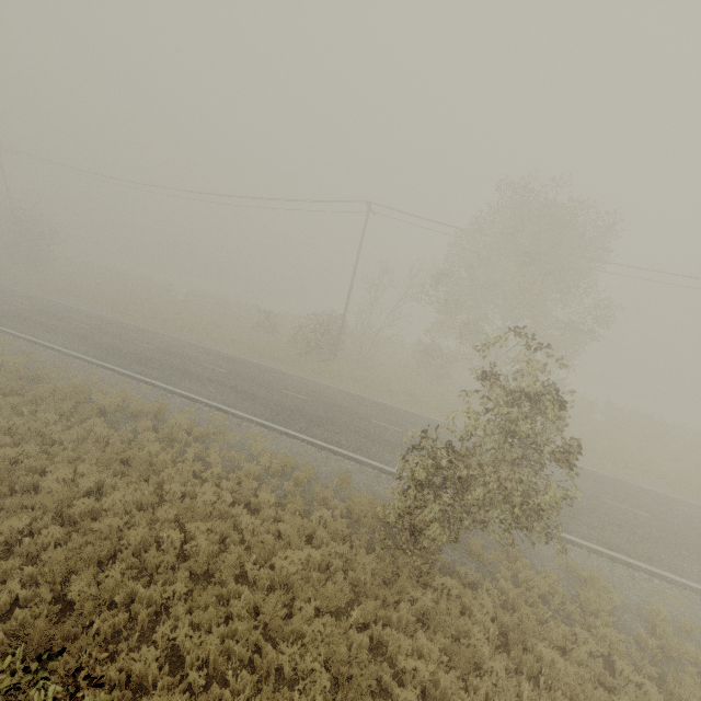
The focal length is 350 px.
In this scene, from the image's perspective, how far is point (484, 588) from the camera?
8.29 metres

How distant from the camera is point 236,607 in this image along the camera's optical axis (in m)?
6.93

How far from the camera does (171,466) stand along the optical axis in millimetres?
10875

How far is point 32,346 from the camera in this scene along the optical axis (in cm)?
1745

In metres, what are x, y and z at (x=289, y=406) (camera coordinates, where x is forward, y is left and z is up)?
(16.42, 2.85, -2.64)

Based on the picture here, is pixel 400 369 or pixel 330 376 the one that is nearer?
pixel 330 376

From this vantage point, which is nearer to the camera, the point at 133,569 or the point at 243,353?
the point at 133,569

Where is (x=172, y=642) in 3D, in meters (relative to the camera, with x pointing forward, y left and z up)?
(6.04, 3.06, -5.03)

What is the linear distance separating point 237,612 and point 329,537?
2816mm

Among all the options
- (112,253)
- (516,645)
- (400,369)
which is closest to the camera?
(516,645)

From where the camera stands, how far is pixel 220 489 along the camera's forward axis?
10406 mm

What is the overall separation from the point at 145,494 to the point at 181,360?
1125 cm

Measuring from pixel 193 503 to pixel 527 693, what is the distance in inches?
318

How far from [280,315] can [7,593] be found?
1289 inches

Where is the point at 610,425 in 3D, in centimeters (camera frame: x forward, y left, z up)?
(2603, -1932, -557)

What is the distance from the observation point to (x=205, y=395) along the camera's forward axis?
15773 millimetres

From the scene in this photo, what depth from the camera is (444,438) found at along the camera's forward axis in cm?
1667

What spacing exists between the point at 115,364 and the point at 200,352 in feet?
17.2

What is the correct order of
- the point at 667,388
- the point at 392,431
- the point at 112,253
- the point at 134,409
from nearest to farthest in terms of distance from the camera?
the point at 134,409
the point at 392,431
the point at 667,388
the point at 112,253

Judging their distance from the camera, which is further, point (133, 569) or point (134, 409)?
point (134, 409)

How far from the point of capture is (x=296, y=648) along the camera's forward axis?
6.12m
